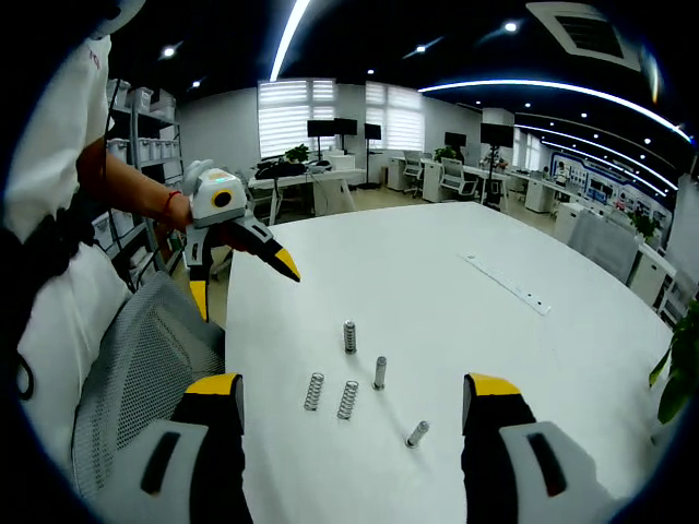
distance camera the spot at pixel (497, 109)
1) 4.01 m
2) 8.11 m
1) 4.01 m
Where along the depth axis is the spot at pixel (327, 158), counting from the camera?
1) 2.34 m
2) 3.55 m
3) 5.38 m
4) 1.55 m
1) 2.34 m
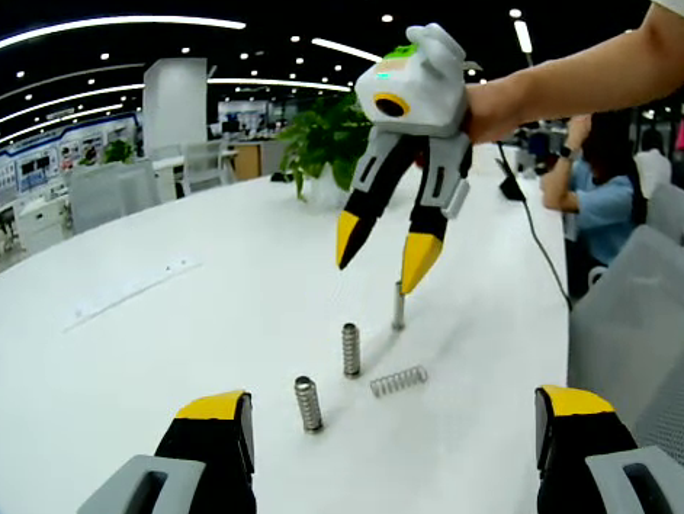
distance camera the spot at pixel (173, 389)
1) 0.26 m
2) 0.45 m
1) 0.26 m
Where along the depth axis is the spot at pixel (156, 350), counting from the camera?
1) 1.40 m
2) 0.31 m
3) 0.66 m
2) 0.31 m
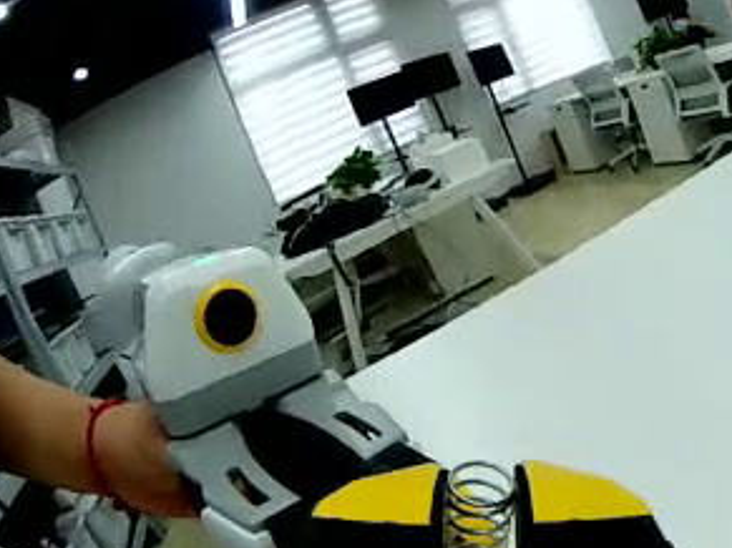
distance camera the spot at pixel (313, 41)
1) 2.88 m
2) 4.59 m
2) 4.59 m
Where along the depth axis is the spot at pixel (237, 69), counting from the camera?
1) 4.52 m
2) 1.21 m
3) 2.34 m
1) 4.52 m
